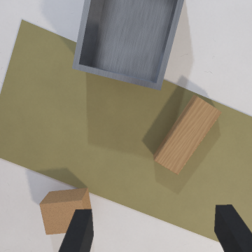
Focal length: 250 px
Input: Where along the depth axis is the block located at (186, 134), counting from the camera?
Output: approximately 38.6 cm
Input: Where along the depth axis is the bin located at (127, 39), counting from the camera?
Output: approximately 38.9 cm
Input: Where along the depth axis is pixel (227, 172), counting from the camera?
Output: approximately 42.5 cm
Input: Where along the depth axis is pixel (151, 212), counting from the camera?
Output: approximately 45.1 cm
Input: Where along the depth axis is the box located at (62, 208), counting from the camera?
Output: approximately 41.1 cm
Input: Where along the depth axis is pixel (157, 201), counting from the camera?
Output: approximately 44.6 cm
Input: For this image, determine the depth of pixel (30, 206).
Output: approximately 46.9 cm
